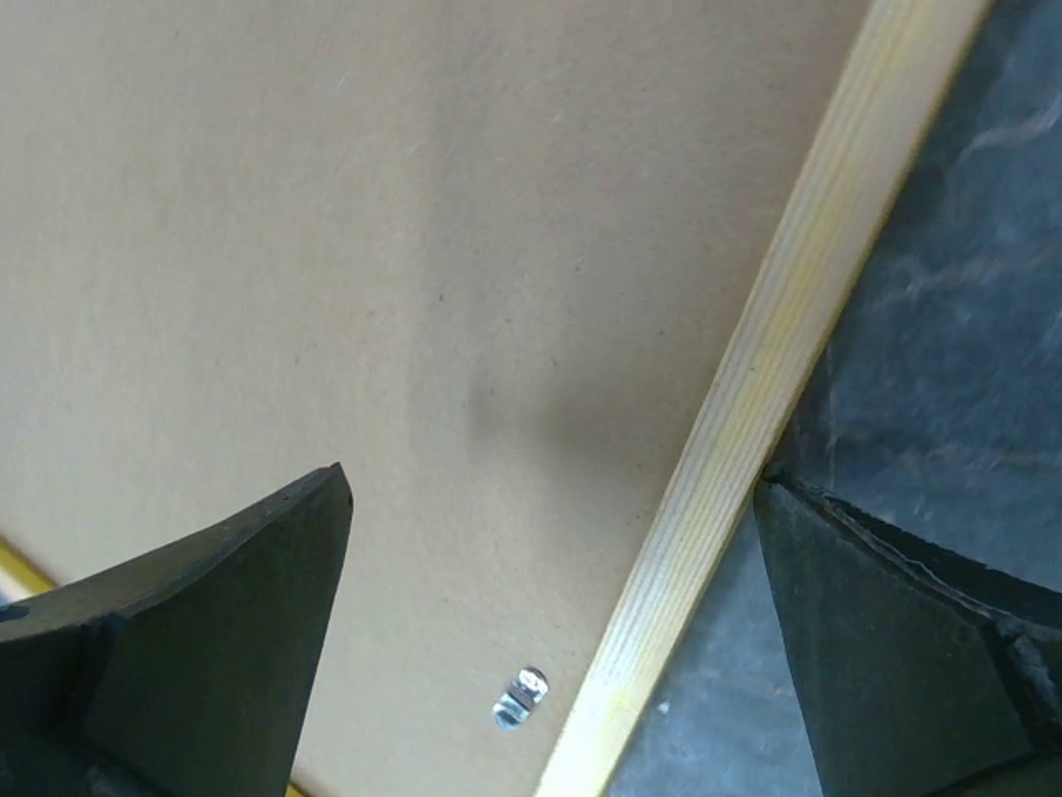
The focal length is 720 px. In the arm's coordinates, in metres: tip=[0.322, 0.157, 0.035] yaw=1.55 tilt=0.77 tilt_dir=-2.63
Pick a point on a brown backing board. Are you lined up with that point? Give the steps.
Brown backing board: at (274, 239)
Spot straight below the gripper: (596, 449)
Gap right in the picture ≈ -0.100 m
Gap up in the picture ≈ 0.048 m
Picture right, in the arm's axes = (cos(yaw), sin(yaw)) = (cos(1.55), sin(1.55)) = (0.021, 1.000)
Picture up, in the arm's axes = (-sin(yaw), cos(yaw)) = (-1.000, 0.021)
Move = gap right × picture right + gap up × picture up = -0.100 × (0.021, 1.000) + 0.048 × (-1.000, 0.021) = (-0.050, -0.099) m
Goal = tip + move = (0.322, 0.157) + (-0.050, -0.099) = (0.272, 0.058) m
Length of the move = √((-0.050)² + (-0.099)²) = 0.111 m
Lined up (within 0.02 m)? 0.111 ≥ 0.02, so no
